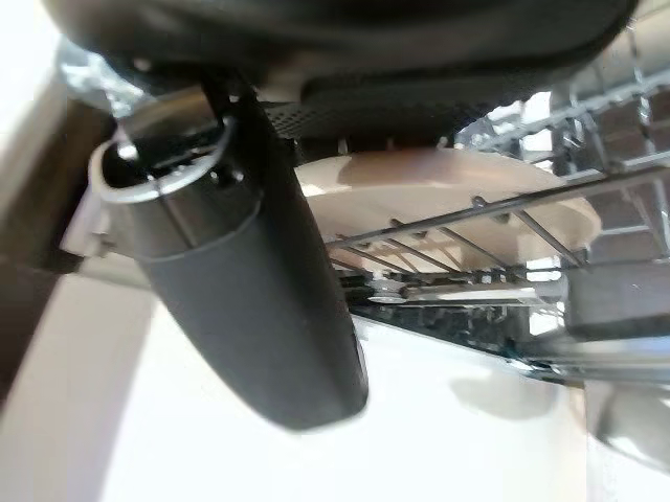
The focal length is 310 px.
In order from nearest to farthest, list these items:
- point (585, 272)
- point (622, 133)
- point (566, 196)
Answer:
1. point (566, 196)
2. point (622, 133)
3. point (585, 272)

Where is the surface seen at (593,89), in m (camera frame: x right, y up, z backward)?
(0.110, 0.074, -0.134)

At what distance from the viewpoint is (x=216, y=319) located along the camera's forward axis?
68 millimetres

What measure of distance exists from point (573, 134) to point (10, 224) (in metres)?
0.228

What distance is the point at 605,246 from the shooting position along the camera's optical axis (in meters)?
0.210

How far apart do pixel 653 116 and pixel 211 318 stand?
0.191 meters

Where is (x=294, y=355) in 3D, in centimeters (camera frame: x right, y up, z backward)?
(-1.0, -2.3, -7.6)

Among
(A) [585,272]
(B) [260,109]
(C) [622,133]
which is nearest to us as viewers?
(B) [260,109]

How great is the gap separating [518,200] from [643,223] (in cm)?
14.6

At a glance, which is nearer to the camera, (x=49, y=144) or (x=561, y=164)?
(x=49, y=144)

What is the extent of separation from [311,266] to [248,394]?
4.1 centimetres

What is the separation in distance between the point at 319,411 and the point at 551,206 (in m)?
0.114

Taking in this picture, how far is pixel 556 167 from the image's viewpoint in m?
0.172

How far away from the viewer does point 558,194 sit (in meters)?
0.098

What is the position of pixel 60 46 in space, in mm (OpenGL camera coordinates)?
(-43, 34, -49)

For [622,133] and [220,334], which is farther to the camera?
[622,133]

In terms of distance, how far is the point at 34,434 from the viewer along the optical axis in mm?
102

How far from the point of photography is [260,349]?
7.3 cm

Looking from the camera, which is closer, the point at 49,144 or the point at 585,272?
the point at 49,144

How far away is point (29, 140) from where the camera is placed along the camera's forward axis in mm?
105

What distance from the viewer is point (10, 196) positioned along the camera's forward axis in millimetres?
99

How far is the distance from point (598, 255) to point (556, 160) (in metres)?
0.095

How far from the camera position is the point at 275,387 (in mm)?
82
